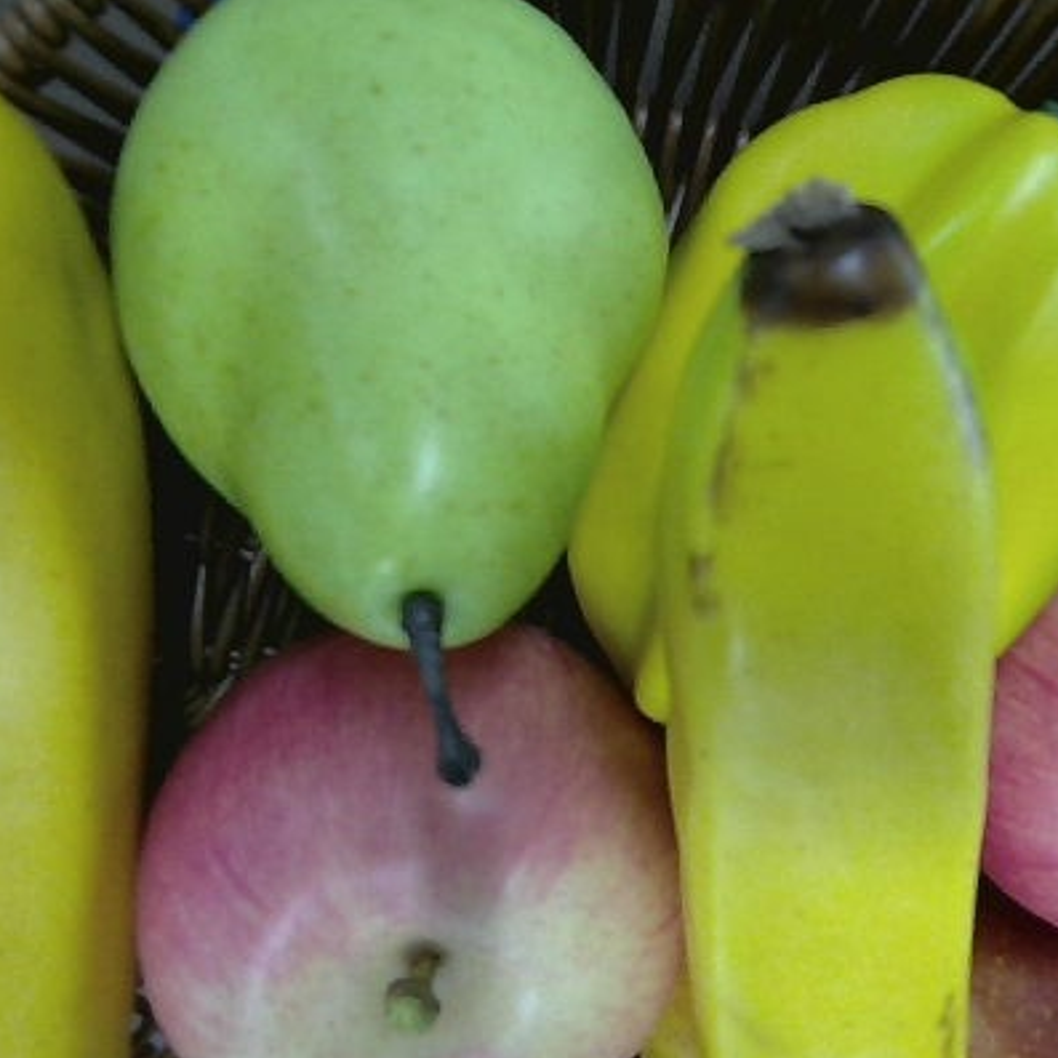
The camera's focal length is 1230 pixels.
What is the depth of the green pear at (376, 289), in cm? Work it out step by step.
Physical size ≈ 6.5 cm
Edge pixels: (117, 188), (620, 385)
Size in the image = √((620 - 117)² + (385 - 188)²) = 540 px
Depth = focal length · physical size / size in the image = 1230 · 6.5 / 540 = 14.8 cm
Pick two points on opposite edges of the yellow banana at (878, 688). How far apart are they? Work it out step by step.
Physical size ≈ 3.3 cm
Edge pixels: (672, 688), (990, 688)
Size in the image = 990 - 672 = 318 px
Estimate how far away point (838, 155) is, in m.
0.17
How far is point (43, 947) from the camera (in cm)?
16.5
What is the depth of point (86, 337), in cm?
15.0
